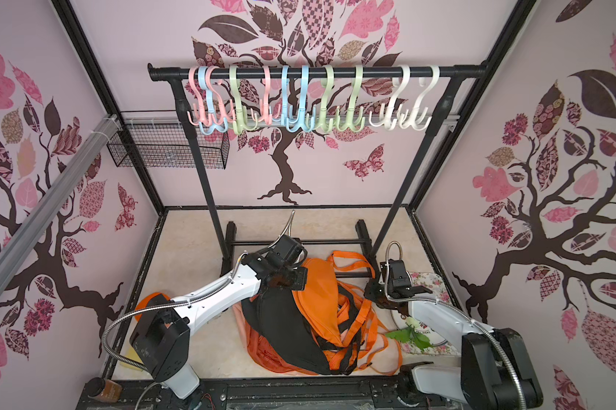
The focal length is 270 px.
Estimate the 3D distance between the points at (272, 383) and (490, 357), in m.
0.555
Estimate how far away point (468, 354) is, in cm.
44.6
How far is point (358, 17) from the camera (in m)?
0.734
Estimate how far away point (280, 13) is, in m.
0.724
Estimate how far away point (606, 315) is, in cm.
55.1
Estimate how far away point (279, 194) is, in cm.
123.0
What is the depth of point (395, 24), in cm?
74.7
